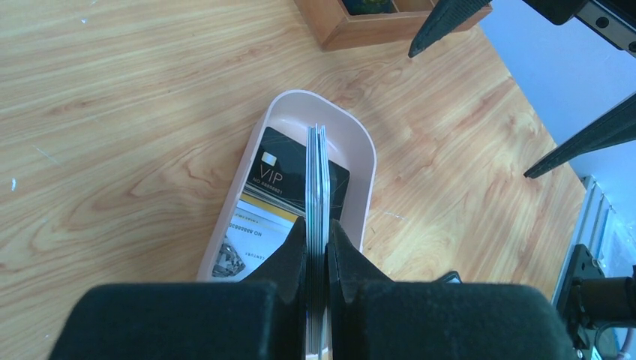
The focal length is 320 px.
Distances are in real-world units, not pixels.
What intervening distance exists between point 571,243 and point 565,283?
3.48 inches

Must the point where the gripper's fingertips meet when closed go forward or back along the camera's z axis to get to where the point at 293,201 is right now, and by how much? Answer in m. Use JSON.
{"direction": "forward", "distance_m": 0.107}

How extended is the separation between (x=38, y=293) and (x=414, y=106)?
387mm

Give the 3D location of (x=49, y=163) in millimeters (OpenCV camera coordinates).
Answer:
(-166, -12, 194)

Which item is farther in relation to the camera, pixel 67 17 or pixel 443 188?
pixel 443 188

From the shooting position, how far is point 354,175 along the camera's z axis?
0.289 meters

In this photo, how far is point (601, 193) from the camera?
64.1cm

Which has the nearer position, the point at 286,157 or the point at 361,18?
the point at 286,157

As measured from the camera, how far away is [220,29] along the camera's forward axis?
0.290m

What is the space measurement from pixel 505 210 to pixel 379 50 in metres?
0.271

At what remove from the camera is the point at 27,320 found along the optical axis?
0.168 metres

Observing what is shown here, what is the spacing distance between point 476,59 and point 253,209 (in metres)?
0.482

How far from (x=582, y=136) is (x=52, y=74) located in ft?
0.986

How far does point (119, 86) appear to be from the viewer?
22.9cm

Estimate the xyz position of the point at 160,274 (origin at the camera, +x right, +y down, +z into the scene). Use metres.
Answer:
(-0.105, 0.059, 0.206)

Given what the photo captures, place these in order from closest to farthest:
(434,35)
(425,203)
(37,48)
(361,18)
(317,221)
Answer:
(317,221), (434,35), (37,48), (361,18), (425,203)

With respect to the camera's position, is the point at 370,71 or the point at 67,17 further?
the point at 370,71

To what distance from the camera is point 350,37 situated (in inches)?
13.78

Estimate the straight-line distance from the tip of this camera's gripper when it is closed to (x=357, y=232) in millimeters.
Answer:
106

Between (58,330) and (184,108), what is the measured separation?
16.1 cm

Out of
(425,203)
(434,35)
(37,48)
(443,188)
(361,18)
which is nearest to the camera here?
(434,35)

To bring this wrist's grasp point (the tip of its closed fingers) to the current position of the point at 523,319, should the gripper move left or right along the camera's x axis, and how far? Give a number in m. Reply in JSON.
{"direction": "right", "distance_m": 0.021}

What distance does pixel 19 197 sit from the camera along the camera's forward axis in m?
0.182

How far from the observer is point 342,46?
359mm

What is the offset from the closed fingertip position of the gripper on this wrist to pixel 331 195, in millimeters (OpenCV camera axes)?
(8, -8, 126)

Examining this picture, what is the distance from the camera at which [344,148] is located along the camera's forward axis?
300mm

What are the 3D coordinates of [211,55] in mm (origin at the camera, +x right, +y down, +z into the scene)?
(-97, -110, 276)
